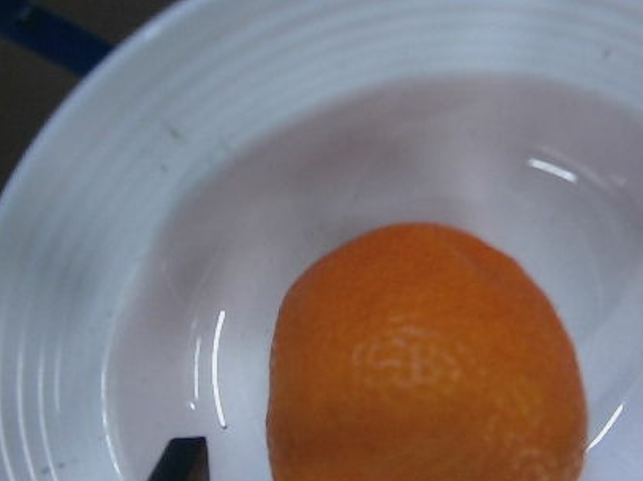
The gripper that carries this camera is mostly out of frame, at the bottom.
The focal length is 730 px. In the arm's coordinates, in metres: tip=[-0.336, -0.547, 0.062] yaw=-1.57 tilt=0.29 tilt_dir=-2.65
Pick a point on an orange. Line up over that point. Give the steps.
Orange: pixel (425, 423)
Spot straight below the gripper: (425, 459)
Gap right in the image ~ 0.000 m
Gap up in the image ~ 0.009 m
Image right, in the arm's axes = (cos(yaw), sin(yaw)) = (cos(-1.57), sin(-1.57)) = (0.001, -1.000)
Image up, in the arm's axes = (-sin(yaw), cos(yaw)) = (1.000, 0.001)
Move = gap right * image right + gap up * image up = 0.000 * (0.001, -1.000) + 0.009 * (1.000, 0.001) = (0.009, 0.000) m
Target = tip + move = (-0.336, -0.547) + (0.009, 0.000) = (-0.327, -0.547) m
Length of the move = sqrt(0.009**2 + 0.000**2) = 0.009 m
Lined up already (within 0.02 m)? 0.009 < 0.02, so yes
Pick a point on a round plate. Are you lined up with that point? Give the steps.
Round plate: pixel (545, 84)
Spot straight below the gripper: (425, 459)
Gap right in the image ~ 0.039 m
Gap up in the image ~ 0.073 m
Image right, in the arm's axes = (cos(yaw), sin(yaw)) = (cos(-1.57), sin(-1.57)) = (0.001, -1.000)
Image up, in the arm's axes = (-sin(yaw), cos(yaw)) = (1.000, 0.001)
Move = gap right * image right + gap up * image up = 0.039 * (0.001, -1.000) + 0.073 * (1.000, 0.001) = (0.073, -0.039) m
Target = tip + move = (-0.336, -0.547) + (0.073, -0.039) = (-0.263, -0.586) m
Length of the move = sqrt(0.073**2 + (-0.039)**2) = 0.083 m
Lined up (within 0.02 m)? 0.083 >= 0.02, so no
